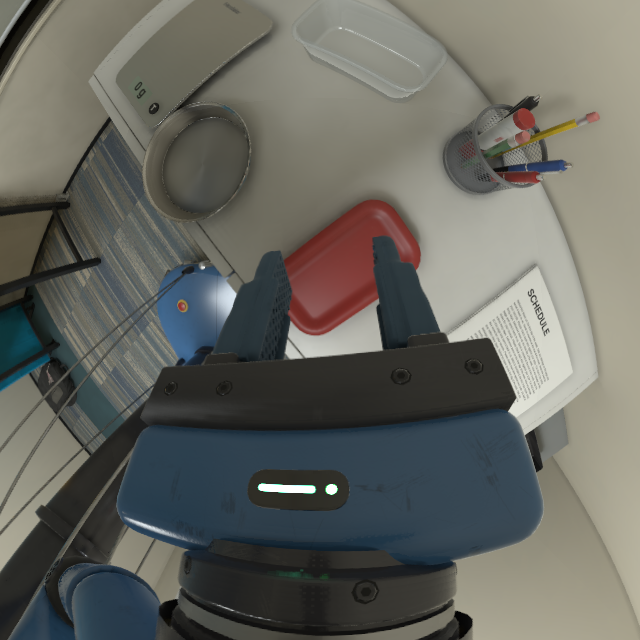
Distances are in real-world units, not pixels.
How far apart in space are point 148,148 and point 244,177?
0.15m

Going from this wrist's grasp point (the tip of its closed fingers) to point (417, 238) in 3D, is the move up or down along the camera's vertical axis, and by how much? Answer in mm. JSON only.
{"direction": "up", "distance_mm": 65}

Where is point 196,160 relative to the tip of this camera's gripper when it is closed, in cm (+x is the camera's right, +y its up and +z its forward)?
(-15.9, 16.9, 13.9)

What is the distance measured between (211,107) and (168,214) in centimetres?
13.9

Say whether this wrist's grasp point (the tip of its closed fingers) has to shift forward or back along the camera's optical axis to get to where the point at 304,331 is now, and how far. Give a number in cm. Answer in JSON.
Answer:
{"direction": "forward", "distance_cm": 18.1}

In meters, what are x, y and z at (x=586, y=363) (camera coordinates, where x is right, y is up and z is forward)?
(0.454, -0.074, 0.326)

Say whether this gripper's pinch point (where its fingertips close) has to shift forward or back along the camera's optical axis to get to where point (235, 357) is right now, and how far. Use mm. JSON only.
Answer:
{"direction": "back", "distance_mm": 62}

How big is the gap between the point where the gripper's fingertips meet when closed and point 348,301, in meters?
0.17

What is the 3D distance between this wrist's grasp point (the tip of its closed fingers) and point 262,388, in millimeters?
99

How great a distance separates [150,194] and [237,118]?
0.14 m

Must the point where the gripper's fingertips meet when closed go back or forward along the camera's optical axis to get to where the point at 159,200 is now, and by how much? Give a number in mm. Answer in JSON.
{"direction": "forward", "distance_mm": 143}

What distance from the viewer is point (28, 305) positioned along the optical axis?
56.82 inches

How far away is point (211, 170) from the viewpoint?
0.29m

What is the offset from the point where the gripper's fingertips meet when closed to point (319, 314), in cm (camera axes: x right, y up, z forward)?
(-0.6, -2.3, 17.6)

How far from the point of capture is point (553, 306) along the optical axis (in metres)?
0.30

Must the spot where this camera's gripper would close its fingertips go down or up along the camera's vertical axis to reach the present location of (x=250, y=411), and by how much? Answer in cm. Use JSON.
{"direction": "down", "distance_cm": 5.0}

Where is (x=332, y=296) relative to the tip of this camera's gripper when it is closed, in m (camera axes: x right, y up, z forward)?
(0.009, -0.003, 0.167)

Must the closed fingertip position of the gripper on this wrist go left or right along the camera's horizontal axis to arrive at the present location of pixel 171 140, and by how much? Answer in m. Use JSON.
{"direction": "left", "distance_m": 0.198}

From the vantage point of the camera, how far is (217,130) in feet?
0.90

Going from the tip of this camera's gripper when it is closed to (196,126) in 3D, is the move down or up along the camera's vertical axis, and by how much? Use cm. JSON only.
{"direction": "up", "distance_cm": 21.4}
